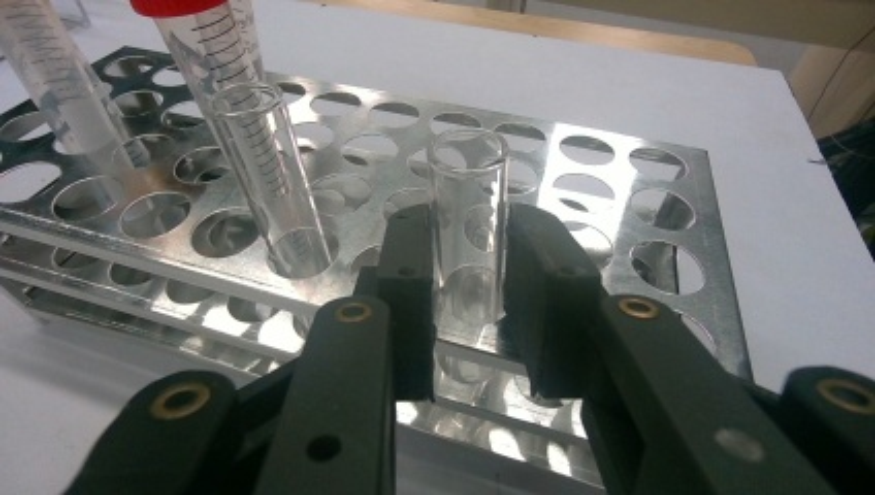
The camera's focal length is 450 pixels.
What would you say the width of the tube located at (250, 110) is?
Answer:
15 millimetres.
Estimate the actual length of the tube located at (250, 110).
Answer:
48 millimetres.
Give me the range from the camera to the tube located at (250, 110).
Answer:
101 millimetres.
